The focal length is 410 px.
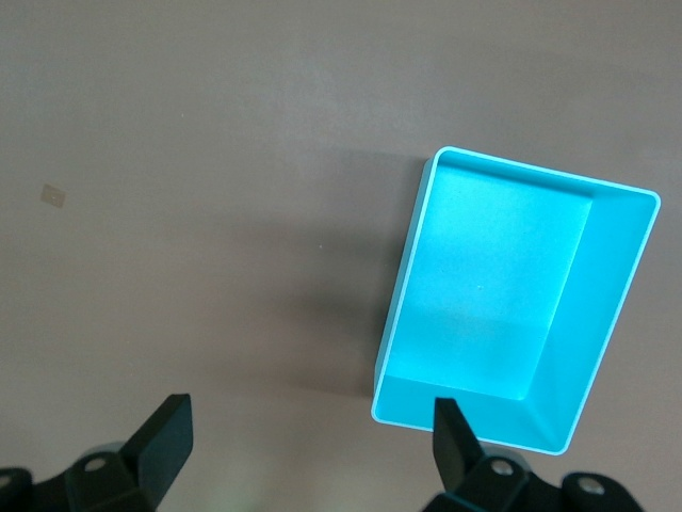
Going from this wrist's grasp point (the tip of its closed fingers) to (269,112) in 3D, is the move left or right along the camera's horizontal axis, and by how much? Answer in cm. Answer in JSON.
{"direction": "left", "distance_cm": 8.0}

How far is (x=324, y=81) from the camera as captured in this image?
49.3 cm

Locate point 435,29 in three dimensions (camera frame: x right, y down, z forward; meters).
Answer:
(0.107, -0.267, 0.479)

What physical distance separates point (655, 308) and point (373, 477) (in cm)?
46.0

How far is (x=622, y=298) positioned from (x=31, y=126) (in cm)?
72.5

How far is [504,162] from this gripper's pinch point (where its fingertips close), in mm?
338

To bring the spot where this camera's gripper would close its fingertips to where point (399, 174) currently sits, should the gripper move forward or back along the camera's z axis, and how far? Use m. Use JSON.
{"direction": "forward", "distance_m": 0.351}

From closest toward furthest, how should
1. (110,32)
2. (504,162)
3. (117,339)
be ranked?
(504,162) → (110,32) → (117,339)

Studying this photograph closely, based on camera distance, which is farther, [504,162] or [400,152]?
[400,152]

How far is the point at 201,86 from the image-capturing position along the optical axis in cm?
49.6

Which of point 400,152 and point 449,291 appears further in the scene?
point 449,291

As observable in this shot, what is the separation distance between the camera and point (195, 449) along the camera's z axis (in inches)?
23.83

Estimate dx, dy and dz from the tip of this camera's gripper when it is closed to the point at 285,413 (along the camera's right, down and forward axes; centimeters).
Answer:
(-7.3, 16.3, 42.6)

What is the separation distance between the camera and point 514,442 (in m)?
0.488

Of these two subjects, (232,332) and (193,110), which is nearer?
(193,110)

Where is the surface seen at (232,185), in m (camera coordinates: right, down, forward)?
(-0.140, -0.092, 0.521)

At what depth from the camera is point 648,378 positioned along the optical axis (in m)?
0.570

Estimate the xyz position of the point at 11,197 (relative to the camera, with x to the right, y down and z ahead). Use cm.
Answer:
(-43.0, -7.7, 52.8)

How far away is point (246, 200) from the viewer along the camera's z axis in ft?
1.721

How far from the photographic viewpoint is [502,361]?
56.4 centimetres

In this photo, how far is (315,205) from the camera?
1.721ft

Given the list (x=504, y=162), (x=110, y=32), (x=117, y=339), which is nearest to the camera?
(x=504, y=162)

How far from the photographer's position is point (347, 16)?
0.477 m

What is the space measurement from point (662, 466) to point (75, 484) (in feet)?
2.531

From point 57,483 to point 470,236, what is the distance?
0.492 metres

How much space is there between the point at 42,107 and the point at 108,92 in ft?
0.282

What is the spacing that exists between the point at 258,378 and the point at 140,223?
0.262 meters
